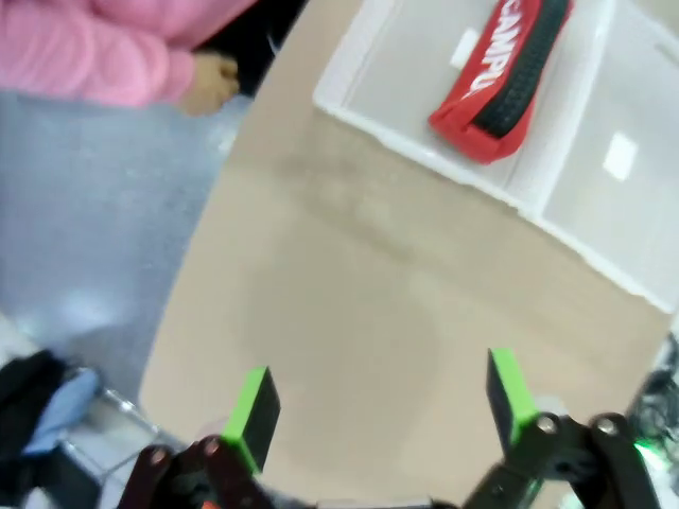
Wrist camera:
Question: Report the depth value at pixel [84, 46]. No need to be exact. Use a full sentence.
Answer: Pixel [84, 46] lies at roughly 28cm from the camera.

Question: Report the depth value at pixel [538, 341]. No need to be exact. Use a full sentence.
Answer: Pixel [538, 341] lies at roughly 39cm from the camera.

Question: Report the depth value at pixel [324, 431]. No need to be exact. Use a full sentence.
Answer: Pixel [324, 431] lies at roughly 42cm from the camera.

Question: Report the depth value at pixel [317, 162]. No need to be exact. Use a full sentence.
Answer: Pixel [317, 162] lies at roughly 38cm from the camera.

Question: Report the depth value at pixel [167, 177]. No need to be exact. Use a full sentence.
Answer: Pixel [167, 177] lies at roughly 131cm from the camera.

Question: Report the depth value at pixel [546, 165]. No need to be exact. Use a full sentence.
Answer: Pixel [546, 165] lies at roughly 30cm from the camera.

